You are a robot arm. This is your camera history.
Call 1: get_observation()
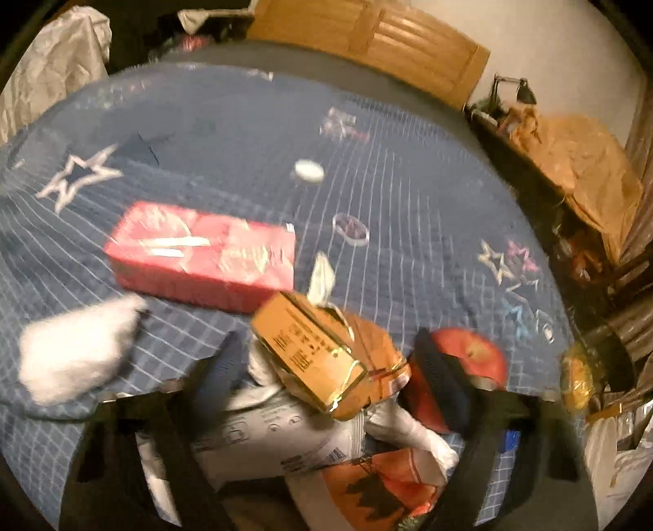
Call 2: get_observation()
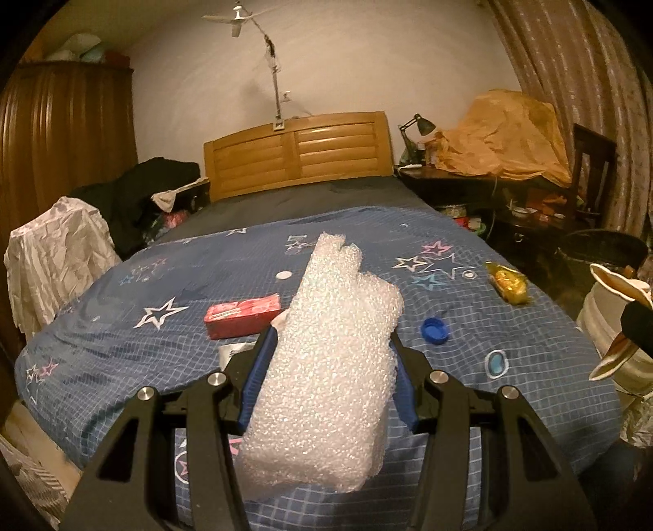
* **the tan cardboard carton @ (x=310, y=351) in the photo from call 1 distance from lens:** 91 mm.
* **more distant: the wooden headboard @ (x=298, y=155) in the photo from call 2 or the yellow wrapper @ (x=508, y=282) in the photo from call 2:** The wooden headboard.
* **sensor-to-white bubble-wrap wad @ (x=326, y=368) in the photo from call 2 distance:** 80 mm.
